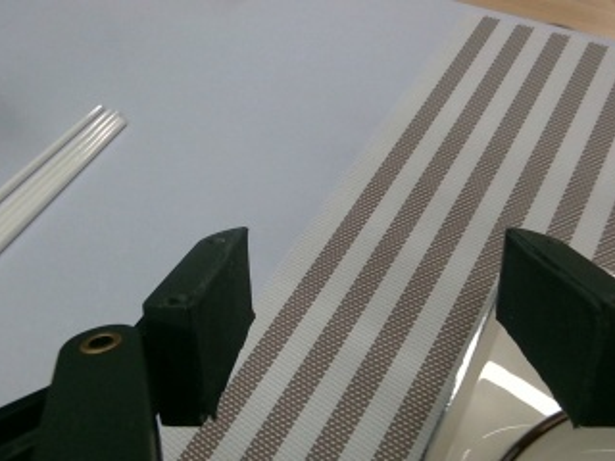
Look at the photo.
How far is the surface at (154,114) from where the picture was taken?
The range from the camera to the surface at (154,114) is 28.4 cm.
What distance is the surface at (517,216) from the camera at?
Judging by eye, the surface at (517,216) is 19.8 cm from the camera.
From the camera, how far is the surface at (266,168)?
Seen from the camera, the surface at (266,168) lies at a depth of 24.3 cm.
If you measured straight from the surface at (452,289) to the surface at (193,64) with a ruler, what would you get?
Straight-line distance, the surface at (452,289) to the surface at (193,64): 23.6 cm.
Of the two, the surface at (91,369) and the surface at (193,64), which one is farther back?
Of the surface at (91,369) and the surface at (193,64), the one farther from the camera is the surface at (193,64).
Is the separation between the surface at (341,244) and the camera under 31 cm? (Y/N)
Y
